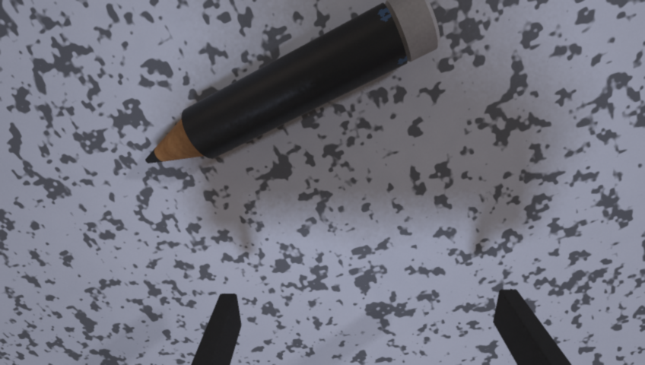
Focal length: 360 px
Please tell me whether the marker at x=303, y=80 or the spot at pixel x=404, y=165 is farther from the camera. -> In this photo, of the marker at x=303, y=80 and the spot at pixel x=404, y=165, the more distant one is the spot at pixel x=404, y=165.
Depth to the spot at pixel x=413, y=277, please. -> In camera coordinates, the spot at pixel x=413, y=277 has a depth of 13.8 cm.
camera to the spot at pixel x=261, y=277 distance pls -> Looking through the camera, the spot at pixel x=261, y=277 is about 14.1 cm away.
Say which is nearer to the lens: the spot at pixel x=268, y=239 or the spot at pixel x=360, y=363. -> The spot at pixel x=268, y=239 and the spot at pixel x=360, y=363 differ in depth, and the closer of them is the spot at pixel x=268, y=239.
